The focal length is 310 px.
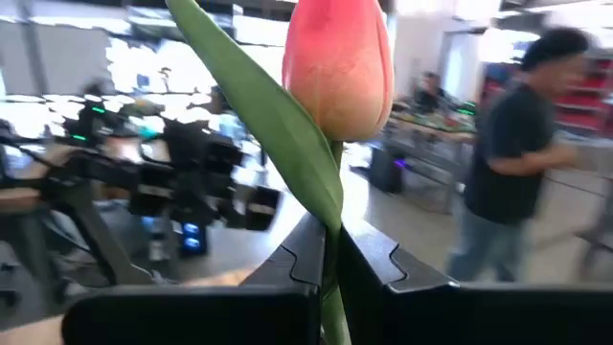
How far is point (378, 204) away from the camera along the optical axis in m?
3.308

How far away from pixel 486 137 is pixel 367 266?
1581 mm

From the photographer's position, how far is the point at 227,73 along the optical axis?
9.3cm

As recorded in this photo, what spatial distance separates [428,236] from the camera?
2732 millimetres

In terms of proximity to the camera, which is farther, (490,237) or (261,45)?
(261,45)

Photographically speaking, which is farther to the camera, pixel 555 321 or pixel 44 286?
pixel 44 286

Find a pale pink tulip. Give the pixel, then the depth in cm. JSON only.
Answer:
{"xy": [337, 62], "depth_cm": 10.0}

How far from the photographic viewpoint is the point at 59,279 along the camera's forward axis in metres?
1.545

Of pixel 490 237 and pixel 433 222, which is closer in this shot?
pixel 490 237

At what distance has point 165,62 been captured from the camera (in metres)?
4.020

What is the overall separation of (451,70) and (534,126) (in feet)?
9.219

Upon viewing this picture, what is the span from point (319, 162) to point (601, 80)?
22.607 feet

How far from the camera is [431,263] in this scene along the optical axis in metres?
2.360

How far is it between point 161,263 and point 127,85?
2.783 m

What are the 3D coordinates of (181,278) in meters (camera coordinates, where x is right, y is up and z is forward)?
(-0.821, -0.723, 2.074)

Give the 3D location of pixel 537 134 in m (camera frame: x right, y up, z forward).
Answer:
(0.969, 0.147, 1.280)

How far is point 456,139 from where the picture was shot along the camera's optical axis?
9.515 feet

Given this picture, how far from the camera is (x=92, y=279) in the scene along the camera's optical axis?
1737 millimetres
